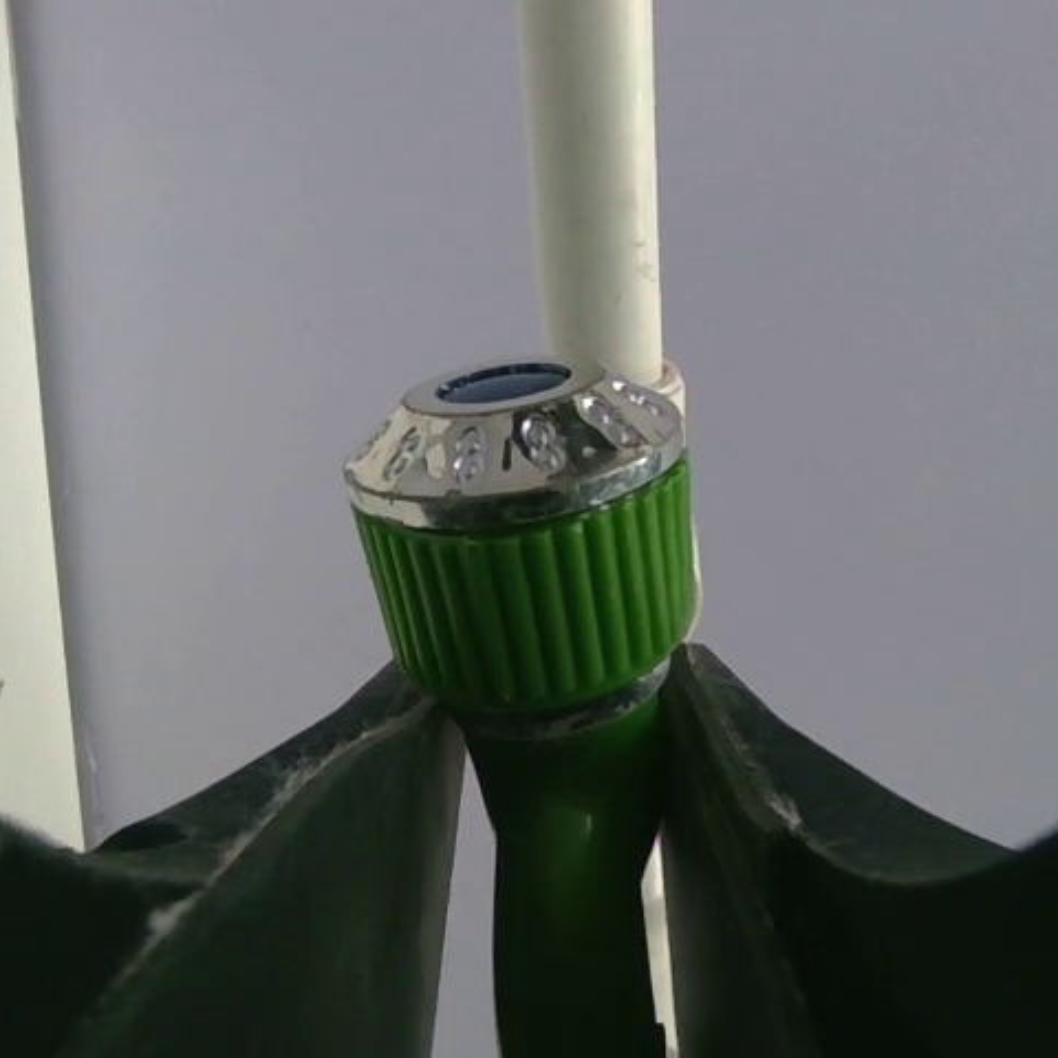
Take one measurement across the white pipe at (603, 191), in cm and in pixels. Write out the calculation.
Physical size ≈ 2.3 cm
Edges: (534, 194), (655, 190)
Size in pixels = √((655 − 534)² + (194 − 190)²) = 121 px
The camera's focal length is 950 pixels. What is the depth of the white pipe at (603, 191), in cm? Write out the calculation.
Depth = focal length × physical size ÷ size in pixels = 950 × 2.3 ÷ 121 = 18.1 cm
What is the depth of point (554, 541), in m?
0.096
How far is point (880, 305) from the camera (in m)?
0.591
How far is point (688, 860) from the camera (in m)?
0.116
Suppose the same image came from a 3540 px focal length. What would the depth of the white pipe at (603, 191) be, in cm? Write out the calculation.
Depth = focal length × physical size ÷ size in pixels = 3540 × 2.3 ÷ 121 = 67.3 cm
